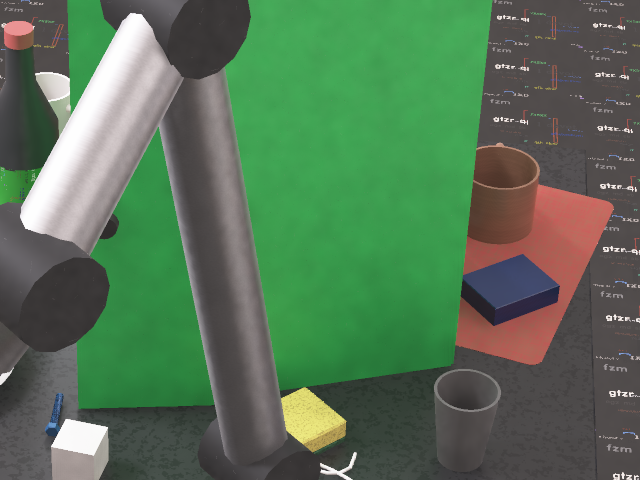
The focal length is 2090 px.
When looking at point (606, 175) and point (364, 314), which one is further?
point (606, 175)

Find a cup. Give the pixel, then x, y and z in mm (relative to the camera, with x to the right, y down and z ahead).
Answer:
[464,417], at (140, 172, 2028)

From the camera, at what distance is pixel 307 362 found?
7.078 ft

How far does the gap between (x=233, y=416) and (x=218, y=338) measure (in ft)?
0.321

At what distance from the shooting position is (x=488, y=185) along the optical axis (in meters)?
2.458

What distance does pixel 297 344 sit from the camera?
2.140m

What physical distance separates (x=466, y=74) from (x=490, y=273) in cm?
37.0

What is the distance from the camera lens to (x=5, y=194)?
87.92 inches

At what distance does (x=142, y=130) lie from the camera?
1520 millimetres

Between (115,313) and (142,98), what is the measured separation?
575 mm

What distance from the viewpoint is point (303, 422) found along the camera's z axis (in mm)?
2089

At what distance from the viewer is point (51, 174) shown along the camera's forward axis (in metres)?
1.499

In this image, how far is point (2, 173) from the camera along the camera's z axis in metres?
2.219

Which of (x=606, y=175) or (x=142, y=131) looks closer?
(x=142, y=131)

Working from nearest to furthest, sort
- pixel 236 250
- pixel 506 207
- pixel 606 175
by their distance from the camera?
pixel 236 250, pixel 506 207, pixel 606 175

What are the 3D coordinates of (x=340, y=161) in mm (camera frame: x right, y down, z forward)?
(20, -76, 2020)

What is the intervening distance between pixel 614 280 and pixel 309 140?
6.337 feet

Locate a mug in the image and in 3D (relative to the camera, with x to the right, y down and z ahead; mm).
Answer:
(502,195), at (206, -50, 2360)

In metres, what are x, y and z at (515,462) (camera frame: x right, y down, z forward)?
(0.196, 0.223, 2.096)
